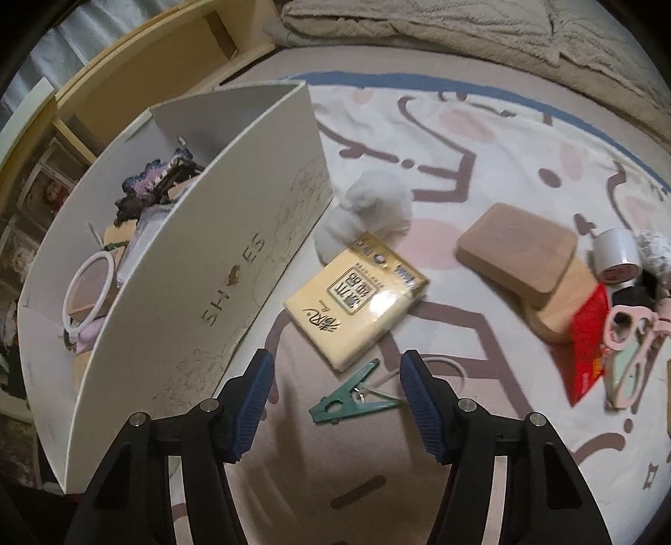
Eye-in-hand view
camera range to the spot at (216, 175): 10.1 cm
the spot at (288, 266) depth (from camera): 19.6 cm
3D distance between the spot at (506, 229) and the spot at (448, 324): 7.5 cm
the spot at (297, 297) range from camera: 15.1 cm
